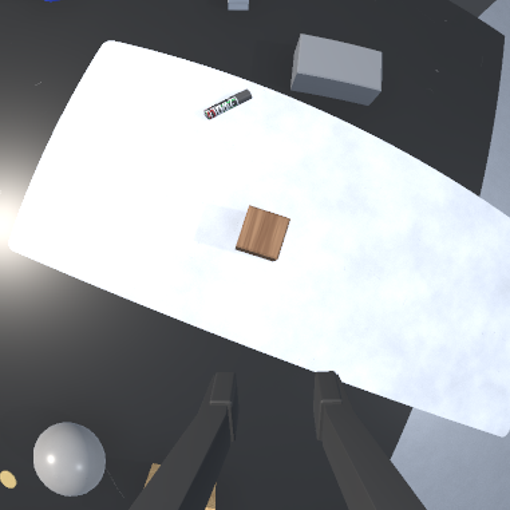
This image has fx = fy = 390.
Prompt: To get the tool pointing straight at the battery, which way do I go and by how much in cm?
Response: Left by 4.0 centimeters; up by 11.3 centimeters.

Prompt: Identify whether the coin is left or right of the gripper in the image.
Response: Left.

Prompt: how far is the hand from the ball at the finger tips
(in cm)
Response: 23.3 centimeters.

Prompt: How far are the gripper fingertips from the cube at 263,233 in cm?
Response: 18.8 centimeters.

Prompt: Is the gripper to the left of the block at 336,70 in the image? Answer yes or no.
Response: Yes.

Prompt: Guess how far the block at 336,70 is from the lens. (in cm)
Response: 28.6 centimeters.

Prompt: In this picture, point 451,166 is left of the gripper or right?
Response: Right.

